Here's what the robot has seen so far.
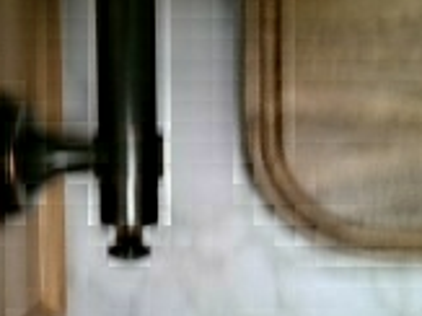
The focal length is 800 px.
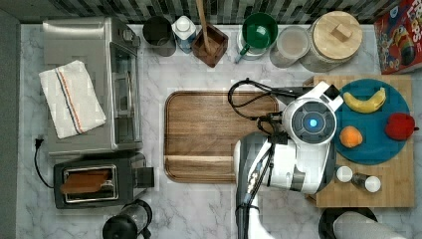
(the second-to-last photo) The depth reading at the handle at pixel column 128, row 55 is 0.281 m.
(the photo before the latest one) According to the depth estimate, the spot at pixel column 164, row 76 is 0.371 m from the camera.
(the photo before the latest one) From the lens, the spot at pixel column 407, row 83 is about 0.352 m away.
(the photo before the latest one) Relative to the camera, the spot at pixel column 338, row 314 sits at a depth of 0.371 m.
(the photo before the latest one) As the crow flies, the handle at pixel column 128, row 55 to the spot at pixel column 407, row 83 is 0.131 m.
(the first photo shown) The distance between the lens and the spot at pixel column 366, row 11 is 0.352 m.
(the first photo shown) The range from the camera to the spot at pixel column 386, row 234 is 0.353 m.
